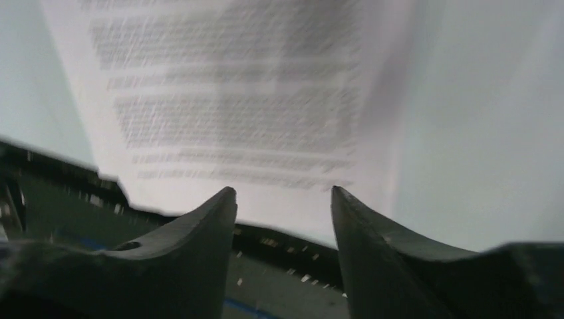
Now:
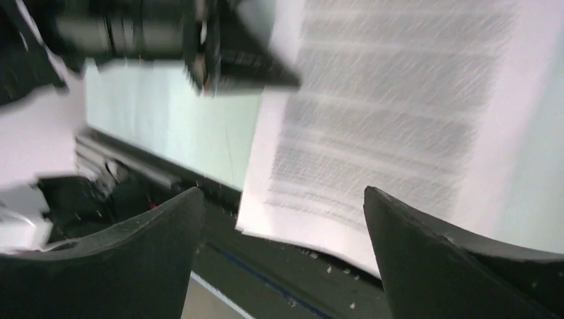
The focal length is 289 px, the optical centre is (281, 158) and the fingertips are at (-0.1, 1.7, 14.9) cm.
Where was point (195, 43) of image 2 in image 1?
out of view
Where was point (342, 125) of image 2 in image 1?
[187, 47]
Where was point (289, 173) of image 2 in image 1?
[147, 135]
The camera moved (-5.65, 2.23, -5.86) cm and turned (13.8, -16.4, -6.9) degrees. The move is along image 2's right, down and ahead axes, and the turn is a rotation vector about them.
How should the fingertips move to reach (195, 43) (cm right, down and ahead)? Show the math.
Same point in image 1: out of view, so can't triangulate
Depth by eye ≈ 22.4 cm
Right of the camera = (x - centre x) * depth / focal length = (195 - 281) * 22.4 / 289 = -6.7 cm
Down from the camera = (y - centre y) * depth / focal length = (43 - 158) * 22.4 / 289 = -8.9 cm
From the fingertips = (right, down, depth) - fingertips = (-6.7, -8.9, 22.4) - (-0.1, 1.7, 14.9) = (-6.6, -10.6, 7.5) cm
If I closed now, would that point be between the fingertips? no
